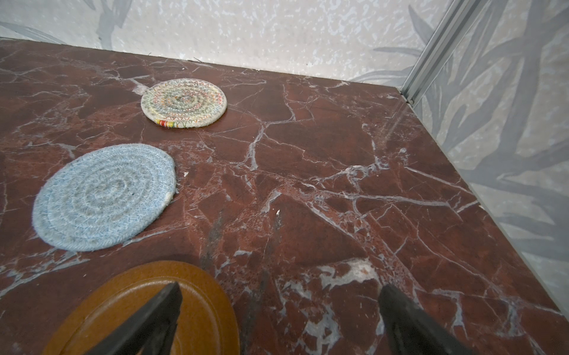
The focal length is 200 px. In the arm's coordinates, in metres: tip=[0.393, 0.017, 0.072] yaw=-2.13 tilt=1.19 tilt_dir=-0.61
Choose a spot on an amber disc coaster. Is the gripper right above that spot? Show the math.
Amber disc coaster: at (209, 314)
Where the gripper would land: (264, 317)
Offset right in the image ≈ -0.037 m
Offset up in the image ≈ 0.001 m
Image right, in the arm's axes = (cos(yaw), sin(yaw)) = (cos(-2.13), sin(-2.13)) = (-0.531, -0.848)
Image up, in the arm's axes = (-sin(yaw), cos(yaw)) = (0.848, -0.531)
Move = offset right * image right + offset up * image up = -0.037 * (-0.531, -0.848) + 0.001 * (0.848, -0.531) = (0.020, 0.031) m
New position = tip + move = (0.393, 0.017) + (0.020, 0.031) = (0.413, 0.048) m
Distance to move = sqrt(0.020^2 + 0.031^2) = 0.037 m
Lined up (within 0.02 m)? 0.037 >= 0.02, so no
